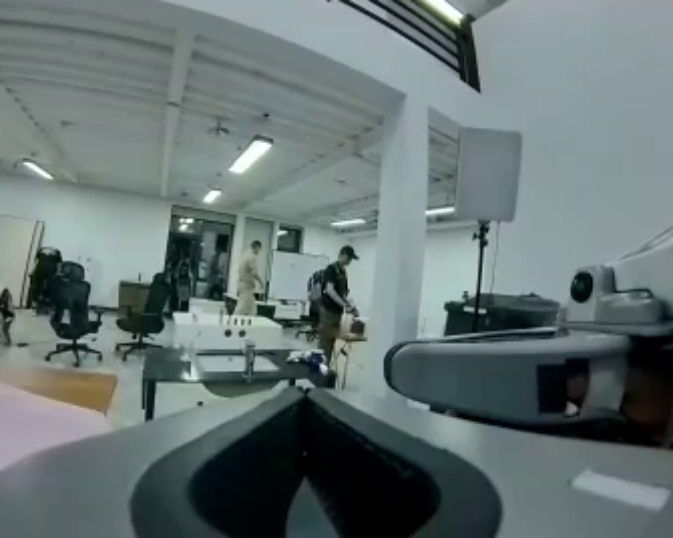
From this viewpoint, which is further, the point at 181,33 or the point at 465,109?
the point at 465,109

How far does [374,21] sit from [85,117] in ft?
10.375

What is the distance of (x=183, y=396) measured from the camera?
2.497 metres

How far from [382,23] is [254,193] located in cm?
328.0

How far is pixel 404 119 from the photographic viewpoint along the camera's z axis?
1.871 meters

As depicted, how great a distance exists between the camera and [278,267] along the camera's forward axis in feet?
15.044

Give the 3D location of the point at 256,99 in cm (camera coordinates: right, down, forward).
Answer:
(-68.4, -149.8, 236.5)

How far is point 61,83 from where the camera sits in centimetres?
177.1

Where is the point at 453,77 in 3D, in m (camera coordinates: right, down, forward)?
(0.976, -1.515, 2.126)

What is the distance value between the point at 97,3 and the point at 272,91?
1509 mm

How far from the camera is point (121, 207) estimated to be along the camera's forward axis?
4955mm

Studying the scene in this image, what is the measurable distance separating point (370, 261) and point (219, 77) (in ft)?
11.187

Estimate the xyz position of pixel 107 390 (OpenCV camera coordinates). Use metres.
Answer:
(-0.557, 0.318, 0.609)

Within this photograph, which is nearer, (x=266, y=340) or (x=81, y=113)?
(x=81, y=113)

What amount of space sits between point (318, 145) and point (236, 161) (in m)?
0.969

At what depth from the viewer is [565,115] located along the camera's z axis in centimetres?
177.8

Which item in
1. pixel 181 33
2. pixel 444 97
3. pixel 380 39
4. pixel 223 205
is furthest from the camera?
pixel 223 205

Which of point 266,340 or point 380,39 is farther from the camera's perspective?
point 266,340

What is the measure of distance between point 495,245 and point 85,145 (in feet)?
16.561

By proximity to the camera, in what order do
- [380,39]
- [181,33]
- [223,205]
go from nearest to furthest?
[181,33], [380,39], [223,205]

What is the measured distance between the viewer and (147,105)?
92.82 inches

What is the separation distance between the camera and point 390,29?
2.024 meters

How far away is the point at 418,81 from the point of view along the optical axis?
1.905 m
